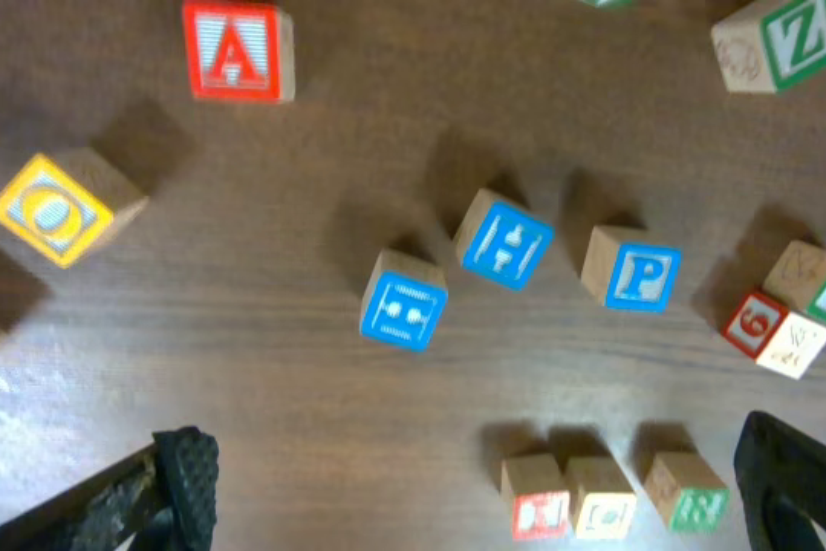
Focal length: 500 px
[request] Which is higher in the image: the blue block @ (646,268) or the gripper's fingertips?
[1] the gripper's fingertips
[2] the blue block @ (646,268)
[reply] 2
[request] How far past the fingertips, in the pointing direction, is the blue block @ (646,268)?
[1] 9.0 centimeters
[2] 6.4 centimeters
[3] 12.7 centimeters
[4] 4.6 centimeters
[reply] 3
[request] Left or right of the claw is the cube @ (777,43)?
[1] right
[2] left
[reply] 1
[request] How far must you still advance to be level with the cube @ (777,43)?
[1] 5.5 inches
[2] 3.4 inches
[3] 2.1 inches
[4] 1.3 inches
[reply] 1
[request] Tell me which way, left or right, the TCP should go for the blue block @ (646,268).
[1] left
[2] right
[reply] 2
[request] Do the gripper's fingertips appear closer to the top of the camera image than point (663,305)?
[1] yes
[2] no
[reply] 2
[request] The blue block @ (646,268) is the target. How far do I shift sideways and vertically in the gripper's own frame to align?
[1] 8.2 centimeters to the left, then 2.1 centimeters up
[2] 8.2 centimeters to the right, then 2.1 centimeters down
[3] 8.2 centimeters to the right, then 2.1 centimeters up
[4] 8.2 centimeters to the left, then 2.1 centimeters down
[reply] 2
